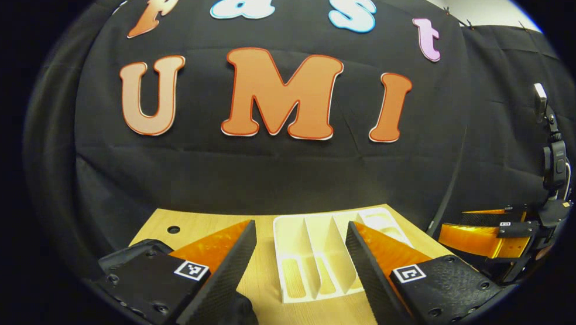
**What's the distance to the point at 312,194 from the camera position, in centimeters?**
79.4 cm

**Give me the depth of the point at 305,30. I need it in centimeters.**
50.4 cm

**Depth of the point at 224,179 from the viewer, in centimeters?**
74.3 cm

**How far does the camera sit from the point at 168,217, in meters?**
0.751 m

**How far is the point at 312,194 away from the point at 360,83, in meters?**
0.549 m

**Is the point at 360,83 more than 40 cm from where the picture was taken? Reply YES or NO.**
YES

